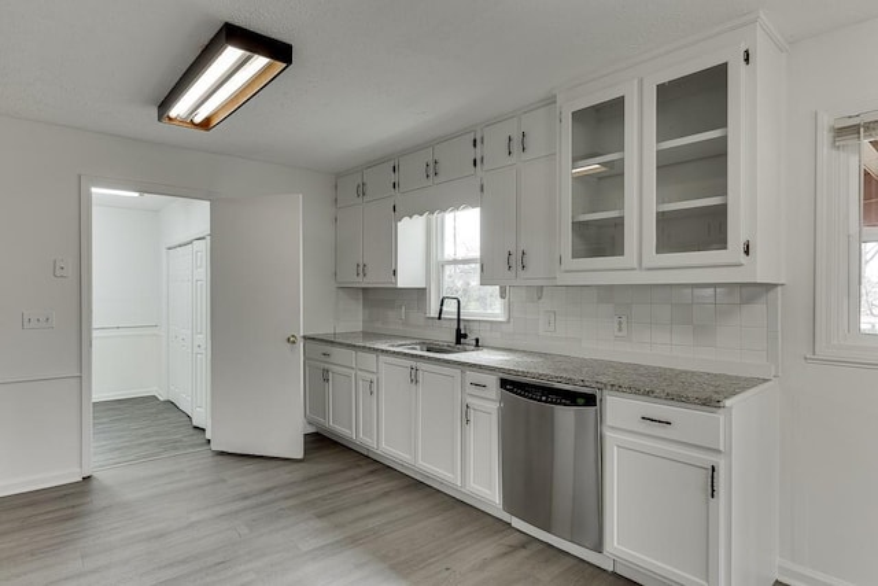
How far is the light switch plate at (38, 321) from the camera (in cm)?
329.7
